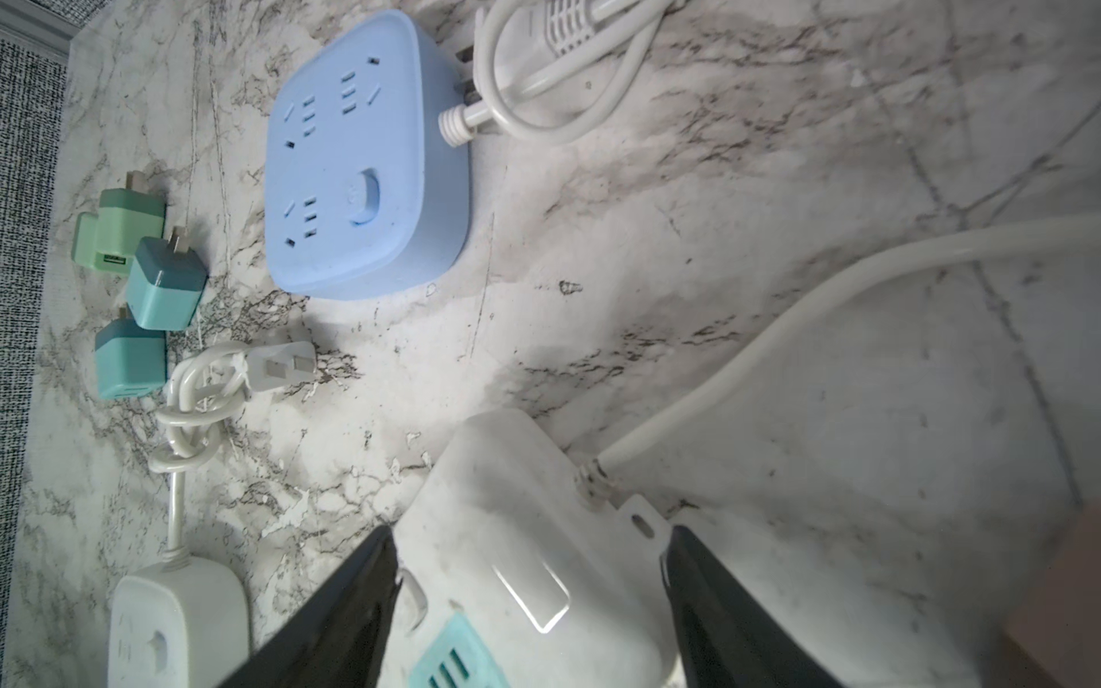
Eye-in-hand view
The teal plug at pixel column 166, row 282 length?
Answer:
6.5 cm
